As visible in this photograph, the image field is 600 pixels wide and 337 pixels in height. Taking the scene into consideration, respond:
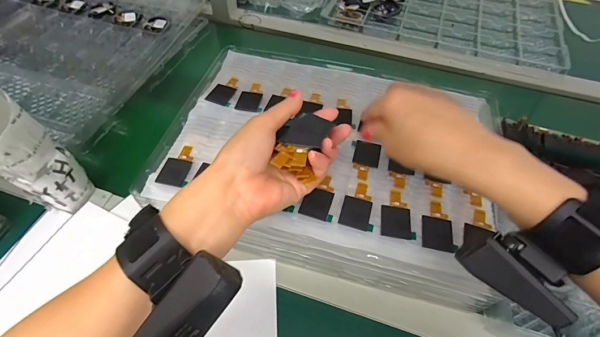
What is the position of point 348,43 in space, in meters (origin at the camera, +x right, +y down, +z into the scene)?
(0.093, -0.237, 0.614)

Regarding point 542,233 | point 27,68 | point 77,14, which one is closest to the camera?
point 542,233

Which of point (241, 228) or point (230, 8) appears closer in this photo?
point (241, 228)

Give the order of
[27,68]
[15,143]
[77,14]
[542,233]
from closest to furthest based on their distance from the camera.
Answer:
[542,233], [15,143], [27,68], [77,14]

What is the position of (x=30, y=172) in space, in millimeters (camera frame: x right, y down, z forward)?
(-270, 4, 325)

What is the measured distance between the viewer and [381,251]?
298mm

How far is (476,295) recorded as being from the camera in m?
0.30

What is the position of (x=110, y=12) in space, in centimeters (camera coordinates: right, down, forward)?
(-34.1, -28.1, 58.3)

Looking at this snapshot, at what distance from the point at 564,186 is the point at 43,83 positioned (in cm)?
63.9

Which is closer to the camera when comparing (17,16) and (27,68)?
(27,68)

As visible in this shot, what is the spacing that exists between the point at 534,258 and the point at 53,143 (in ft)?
1.46

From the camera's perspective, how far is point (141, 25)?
55.8cm

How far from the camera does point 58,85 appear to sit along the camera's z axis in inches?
19.29

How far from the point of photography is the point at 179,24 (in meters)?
0.58

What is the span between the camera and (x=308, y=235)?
0.31 m

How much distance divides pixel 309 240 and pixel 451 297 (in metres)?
0.16

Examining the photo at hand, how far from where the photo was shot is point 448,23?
644 millimetres

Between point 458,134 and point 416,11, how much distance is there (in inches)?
21.78

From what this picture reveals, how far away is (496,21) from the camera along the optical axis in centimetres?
64.2

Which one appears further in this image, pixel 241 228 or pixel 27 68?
pixel 27 68

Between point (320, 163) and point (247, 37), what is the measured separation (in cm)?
48.7

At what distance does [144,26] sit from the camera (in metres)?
0.56

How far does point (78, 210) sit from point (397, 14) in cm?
63.9
